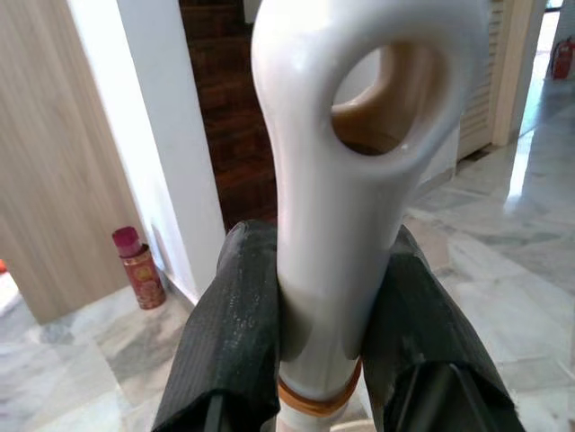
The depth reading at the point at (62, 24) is one hundred nine centimetres.
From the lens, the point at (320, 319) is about seven centimetres away.
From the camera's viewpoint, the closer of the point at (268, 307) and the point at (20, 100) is the point at (268, 307).
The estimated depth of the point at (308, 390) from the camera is nine centimetres.
